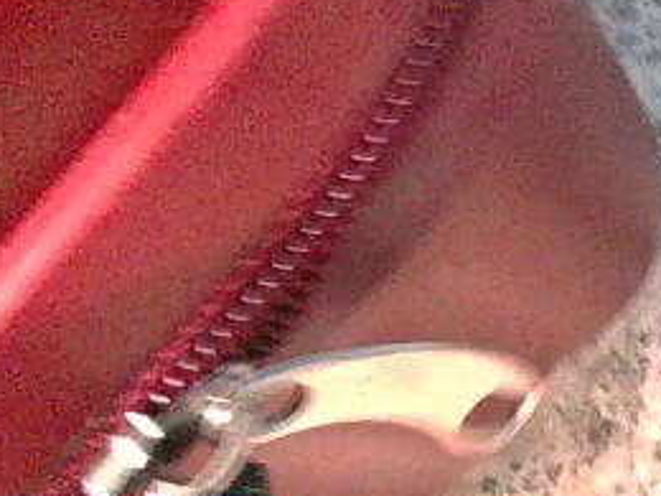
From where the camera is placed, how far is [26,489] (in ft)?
0.284

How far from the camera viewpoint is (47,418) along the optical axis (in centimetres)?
8.3

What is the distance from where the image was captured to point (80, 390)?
84 millimetres

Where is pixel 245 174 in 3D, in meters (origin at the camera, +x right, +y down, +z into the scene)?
(-0.006, -0.006, 0.081)

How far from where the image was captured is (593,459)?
19.1cm

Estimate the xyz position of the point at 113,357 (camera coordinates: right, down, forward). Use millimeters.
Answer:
(-17, 8, 84)

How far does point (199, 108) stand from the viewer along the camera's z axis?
75 millimetres

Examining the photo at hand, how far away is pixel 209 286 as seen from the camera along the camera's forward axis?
8.6 cm

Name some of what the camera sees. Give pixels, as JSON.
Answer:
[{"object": "zip track", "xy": [347, 207]}]

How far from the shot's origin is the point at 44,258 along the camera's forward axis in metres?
0.075

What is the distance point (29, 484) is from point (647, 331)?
13.5cm

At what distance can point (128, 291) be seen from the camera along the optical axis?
81mm
